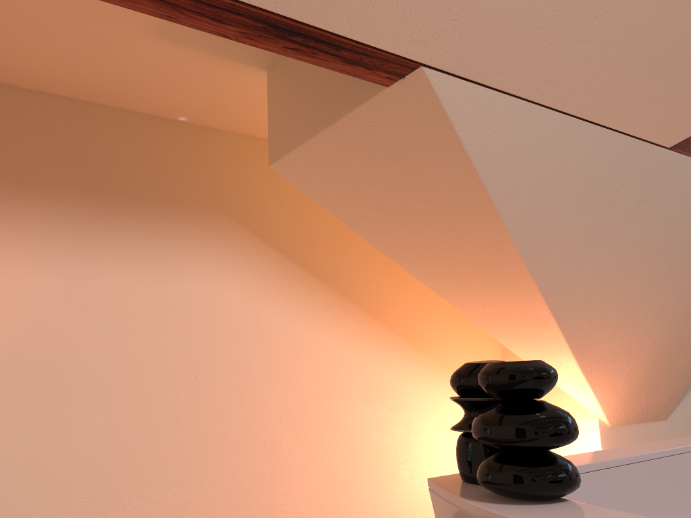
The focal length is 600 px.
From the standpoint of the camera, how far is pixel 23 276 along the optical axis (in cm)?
206

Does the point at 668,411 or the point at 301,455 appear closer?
the point at 301,455

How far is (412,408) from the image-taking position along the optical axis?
2916 mm

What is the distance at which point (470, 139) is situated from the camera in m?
1.59

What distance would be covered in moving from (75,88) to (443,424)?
87.4 inches

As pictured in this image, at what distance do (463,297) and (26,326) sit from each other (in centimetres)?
157

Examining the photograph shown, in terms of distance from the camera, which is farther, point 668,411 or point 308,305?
point 668,411

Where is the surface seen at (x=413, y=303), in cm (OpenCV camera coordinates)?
(35, 11, 303)

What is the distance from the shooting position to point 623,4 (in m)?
1.47

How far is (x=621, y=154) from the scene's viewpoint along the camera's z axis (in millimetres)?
1903

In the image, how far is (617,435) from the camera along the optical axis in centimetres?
289

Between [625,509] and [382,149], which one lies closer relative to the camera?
[625,509]

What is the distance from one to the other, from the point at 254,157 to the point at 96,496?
4.93 feet

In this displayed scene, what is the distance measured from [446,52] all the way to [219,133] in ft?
4.68

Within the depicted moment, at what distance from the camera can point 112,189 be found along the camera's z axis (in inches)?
90.1

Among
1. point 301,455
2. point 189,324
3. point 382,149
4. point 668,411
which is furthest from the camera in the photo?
point 668,411

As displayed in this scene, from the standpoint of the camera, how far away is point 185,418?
230 centimetres

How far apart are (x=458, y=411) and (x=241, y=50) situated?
79.7 inches

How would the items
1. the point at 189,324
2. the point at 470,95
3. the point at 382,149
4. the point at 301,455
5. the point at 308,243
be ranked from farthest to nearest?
the point at 308,243 → the point at 301,455 → the point at 189,324 → the point at 382,149 → the point at 470,95

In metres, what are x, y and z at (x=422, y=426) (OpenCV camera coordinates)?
(0.38, 0.71, 2.94)

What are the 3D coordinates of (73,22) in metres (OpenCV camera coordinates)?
(-0.83, -0.79, 1.82)

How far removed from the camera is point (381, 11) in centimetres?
128

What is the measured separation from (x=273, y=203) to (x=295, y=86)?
805 mm
